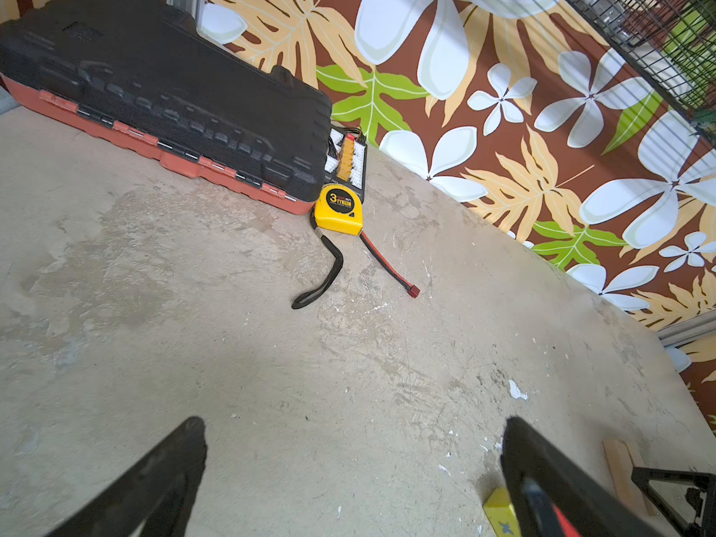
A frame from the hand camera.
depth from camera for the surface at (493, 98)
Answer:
Approximately 48.9 centimetres
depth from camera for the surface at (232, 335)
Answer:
Approximately 23.8 centimetres
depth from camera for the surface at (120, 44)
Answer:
Approximately 26.3 centimetres
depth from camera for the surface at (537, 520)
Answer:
Approximately 8.1 centimetres
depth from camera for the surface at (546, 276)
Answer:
Approximately 59.6 centimetres
